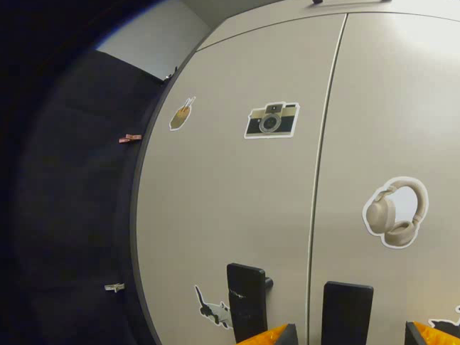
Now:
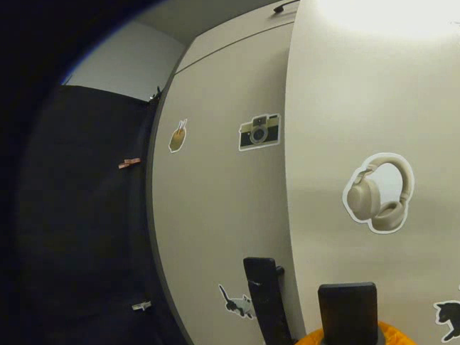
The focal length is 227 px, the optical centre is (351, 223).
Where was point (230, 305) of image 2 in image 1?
[205, 310]
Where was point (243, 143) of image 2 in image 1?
[250, 130]
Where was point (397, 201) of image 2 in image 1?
[409, 221]
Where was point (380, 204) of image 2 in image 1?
[394, 222]
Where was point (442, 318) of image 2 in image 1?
out of view
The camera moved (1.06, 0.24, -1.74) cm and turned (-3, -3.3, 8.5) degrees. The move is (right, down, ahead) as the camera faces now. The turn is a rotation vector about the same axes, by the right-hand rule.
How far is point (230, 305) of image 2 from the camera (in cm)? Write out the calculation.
In image 1: (205, 310)
Lens distortion: too large to triangulate
Estimated depth: about 23.2 cm
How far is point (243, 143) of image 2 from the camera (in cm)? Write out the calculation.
In image 1: (250, 130)
Lens distortion: too large to triangulate
Estimated depth: about 20.5 cm
